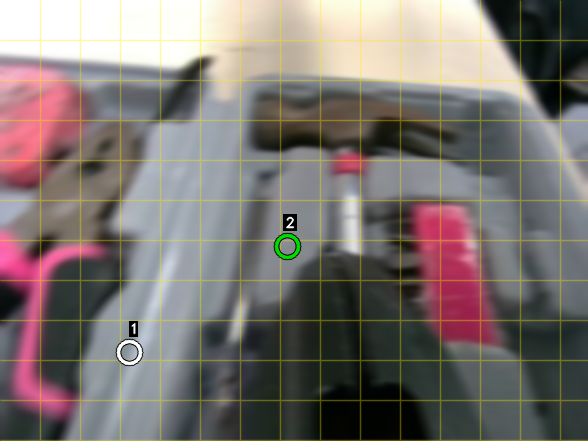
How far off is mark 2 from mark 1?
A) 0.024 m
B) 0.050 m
B
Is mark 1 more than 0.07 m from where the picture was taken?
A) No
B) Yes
B
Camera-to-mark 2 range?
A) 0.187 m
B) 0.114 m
B
